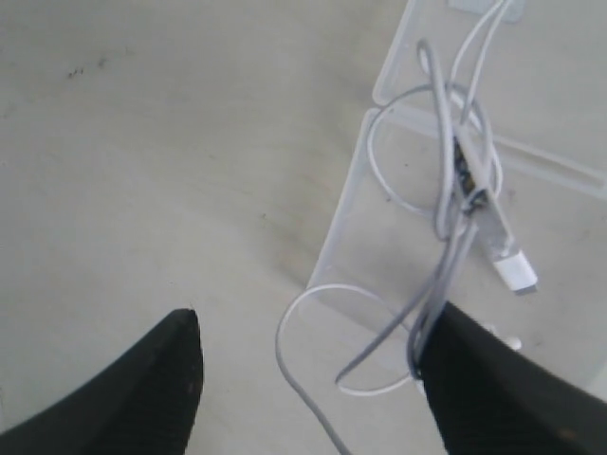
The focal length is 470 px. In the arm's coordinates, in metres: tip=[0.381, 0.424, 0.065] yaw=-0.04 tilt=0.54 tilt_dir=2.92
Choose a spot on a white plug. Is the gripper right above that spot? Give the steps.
White plug: pixel (514, 273)
Spot straight below the gripper: (407, 248)
Offset right in the image ≈ 0.040 m
Offset up in the image ≈ 0.000 m
Image right, in the arm's axes = (cos(yaw), sin(yaw)) = (cos(-0.04), sin(-0.04)) = (0.999, -0.040)
Image up, in the arm's axes = (-sin(yaw), cos(yaw)) = (0.040, 0.999)
Move = offset right × image right + offset up × image up = 0.040 × (0.999, -0.040) + 0.000 × (0.040, 0.999) = (0.040, -0.002) m
Target = tip + move = (0.381, 0.424) + (0.040, -0.002) = (0.421, 0.422) m
Distance to move = √(0.040² + (-0.002)²) = 0.040 m
Lined up (within 0.02 m)? 0.040 ≥ 0.02, so no
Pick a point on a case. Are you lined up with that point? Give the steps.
Case: pixel (370, 199)
Spot straight below the gripper: (407, 248)
Offset right in the image ≈ -0.017 m
Offset up in the image ≈ 0.018 m
Image right, in the arm's axes = (cos(yaw), sin(yaw)) = (cos(-0.04), sin(-0.04)) = (0.999, -0.040)
Image up, in the arm's axes = (-sin(yaw), cos(yaw)) = (0.040, 0.999)
Move = offset right × image right + offset up × image up = -0.017 × (0.999, -0.040) + 0.018 × (0.040, 0.999) = (-0.016, 0.019) m
Target = tip + move = (0.381, 0.424) + (-0.016, 0.019) = (0.365, 0.443) m
Distance to move = √((-0.016)² + 0.019²) = 0.025 m
Lined up (within 0.02 m)? 0.025 ≥ 0.02, so no
